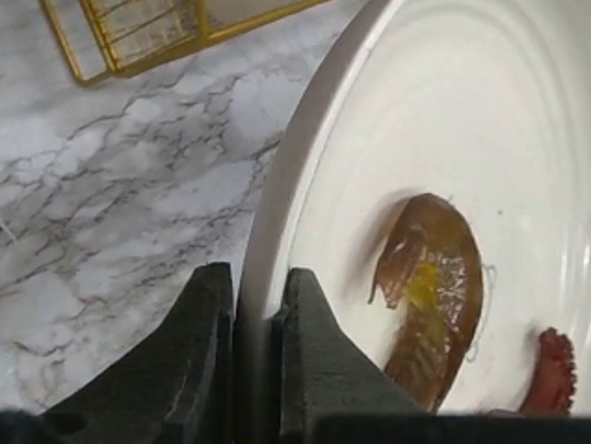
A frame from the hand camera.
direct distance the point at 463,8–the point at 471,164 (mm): 44
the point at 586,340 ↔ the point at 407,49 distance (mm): 145
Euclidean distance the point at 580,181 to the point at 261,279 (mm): 171
